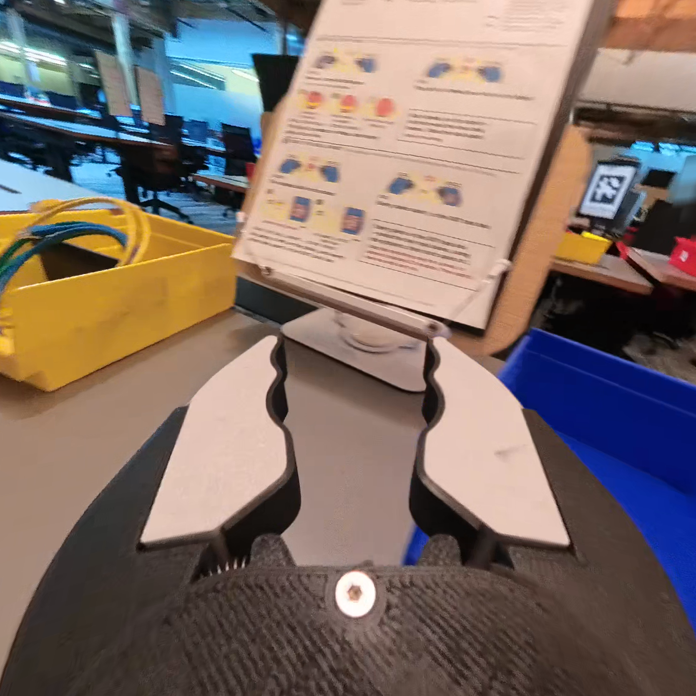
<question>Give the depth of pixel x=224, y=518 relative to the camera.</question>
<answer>roughly 6.3cm</answer>
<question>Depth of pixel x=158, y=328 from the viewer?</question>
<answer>roughly 39.9cm</answer>
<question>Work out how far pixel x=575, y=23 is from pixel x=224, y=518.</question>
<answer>roughly 49.2cm</answer>
